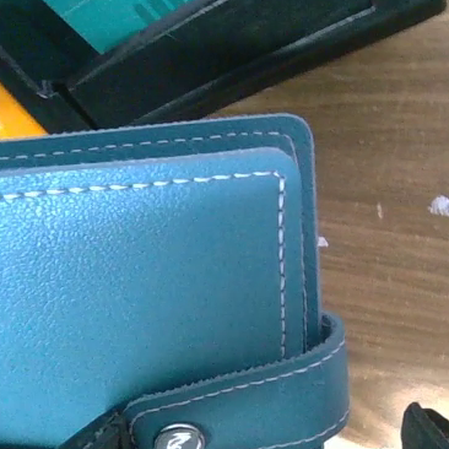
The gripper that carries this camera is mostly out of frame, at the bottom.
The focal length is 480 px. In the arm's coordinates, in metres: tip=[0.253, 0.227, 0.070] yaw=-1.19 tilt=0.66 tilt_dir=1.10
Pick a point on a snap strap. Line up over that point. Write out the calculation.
Snap strap: at (275, 409)
Going straight down, the gripper lands at: (270, 438)
Error right in the picture ≈ 0.007 m
Error up in the picture ≈ 0.009 m
Picture right, in the arm's axes = (cos(yaw), sin(yaw)) = (cos(-1.19), sin(-1.19)) = (0.372, -0.928)
Picture up, in the arm's axes = (-sin(yaw), cos(yaw)) = (0.928, 0.372)
Move = error right * picture right + error up * picture up = 0.007 * (0.372, -0.928) + 0.009 * (0.928, 0.372) = (0.011, -0.003) m
Goal = tip + move = (0.253, 0.227) + (0.011, -0.003) = (0.264, 0.224) m
Distance to move = sqrt(0.011^2 + (-0.003)^2) = 0.011 m
Lined up before the move (within 0.02 m)? 0.011 < 0.02, so yes
